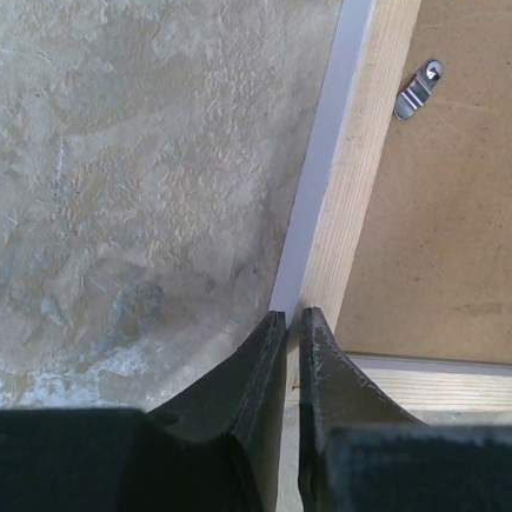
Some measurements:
How far the fingers are from the small silver metal clip near column 416, row 93? No need to be exact. 8 centimeters.
